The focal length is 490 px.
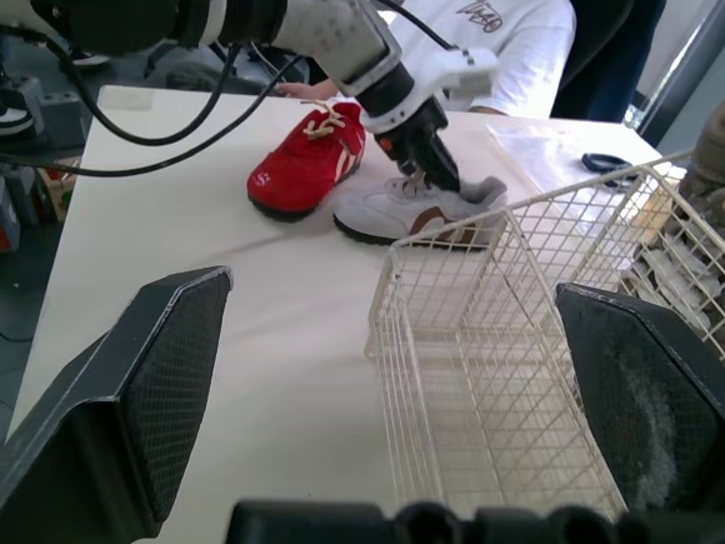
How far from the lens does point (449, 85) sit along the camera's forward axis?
1.296 feet

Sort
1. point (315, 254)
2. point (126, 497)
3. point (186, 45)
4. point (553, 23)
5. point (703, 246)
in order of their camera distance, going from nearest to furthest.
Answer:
point (126, 497)
point (703, 246)
point (186, 45)
point (315, 254)
point (553, 23)

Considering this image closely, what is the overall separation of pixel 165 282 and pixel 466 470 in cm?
26.7

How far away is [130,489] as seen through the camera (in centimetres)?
6.4

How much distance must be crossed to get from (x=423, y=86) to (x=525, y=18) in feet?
1.906

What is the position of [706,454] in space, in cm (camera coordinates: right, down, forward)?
(4.3, 2.3, 6.0)

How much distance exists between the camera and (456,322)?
386 mm

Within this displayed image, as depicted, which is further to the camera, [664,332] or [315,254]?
[315,254]

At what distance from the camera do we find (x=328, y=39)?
0.344 metres

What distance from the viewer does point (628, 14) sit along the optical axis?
85.3 centimetres

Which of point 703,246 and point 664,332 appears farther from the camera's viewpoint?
point 703,246

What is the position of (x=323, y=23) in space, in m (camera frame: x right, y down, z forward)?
(-0.027, -0.171, 0.334)

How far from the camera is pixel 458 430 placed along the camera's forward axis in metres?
0.321

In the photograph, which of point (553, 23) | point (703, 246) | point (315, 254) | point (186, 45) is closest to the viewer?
point (703, 246)

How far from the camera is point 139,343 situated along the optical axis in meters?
0.066

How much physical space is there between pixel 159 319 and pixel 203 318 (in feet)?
0.050

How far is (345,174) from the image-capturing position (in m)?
0.523

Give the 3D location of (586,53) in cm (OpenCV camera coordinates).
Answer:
(41.0, -40.1, 88.6)

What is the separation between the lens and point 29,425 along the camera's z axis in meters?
0.056

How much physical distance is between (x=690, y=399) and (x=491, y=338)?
0.321 metres

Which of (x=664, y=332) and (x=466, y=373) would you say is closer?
(x=664, y=332)

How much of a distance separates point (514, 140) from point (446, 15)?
1.273 ft

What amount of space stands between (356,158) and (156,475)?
0.485 meters
